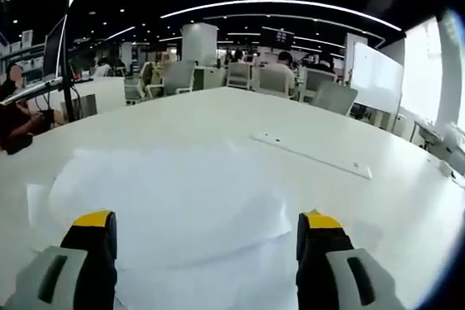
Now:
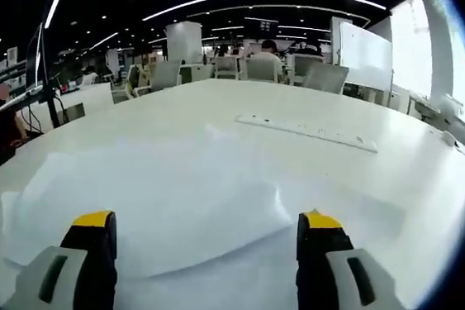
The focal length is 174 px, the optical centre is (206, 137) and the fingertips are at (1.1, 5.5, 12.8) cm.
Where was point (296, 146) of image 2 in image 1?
[302, 168]
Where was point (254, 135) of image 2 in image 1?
[265, 153]
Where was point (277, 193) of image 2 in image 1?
[283, 206]
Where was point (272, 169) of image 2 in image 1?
[279, 186]
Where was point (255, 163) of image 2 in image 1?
[266, 180]
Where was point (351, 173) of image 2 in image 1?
[346, 196]
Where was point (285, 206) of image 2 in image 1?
[288, 217]
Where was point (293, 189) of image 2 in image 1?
[295, 205]
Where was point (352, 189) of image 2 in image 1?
[347, 212]
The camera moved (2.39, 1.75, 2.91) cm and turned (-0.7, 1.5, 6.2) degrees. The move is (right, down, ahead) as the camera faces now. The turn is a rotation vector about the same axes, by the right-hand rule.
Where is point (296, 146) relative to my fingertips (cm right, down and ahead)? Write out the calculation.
In image 1: (302, 168)
Lens distortion: too large to triangulate
Estimated depth ≈ 23.3 cm
Right of the camera ≈ 13.3 cm
Down from the camera ≈ 1.4 cm
From the fingertips = (right, down, depth) - fingertips = (13.3, 1.4, 23.3) - (1.1, 5.5, 12.8) = (12.2, -4.1, 10.5) cm
Is that point where the fingertips would close? no
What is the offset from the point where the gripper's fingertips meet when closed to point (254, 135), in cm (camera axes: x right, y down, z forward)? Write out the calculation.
In image 1: (265, 153)
Lens distortion: small
Corrected for the turn = (265, 153) rotated by (0.7, -1.5, -6.2) degrees = (261, 145)
Parallax in y = 145 - 135 = 10 px
Pixels from centre = 145 - 137 = 8 px
Depth = (focal length · move down - pixels from centre · move ahead) / parallax = (174 · 1.75 - 8 · 2.91) / 10 = (304.5 - 23.28) / 10 = 281.22 / 10 = 28.1 cm
Right of the camera ≈ 7.9 cm
Down from the camera ≈ -0.2 cm
From the fingertips = (right, down, depth) - fingertips = (7.9, -0.2, 28.1) - (1.1, 5.5, 12.8) = (6.8, -5.7, 15.3) cm
Is that point where the fingertips would close? no
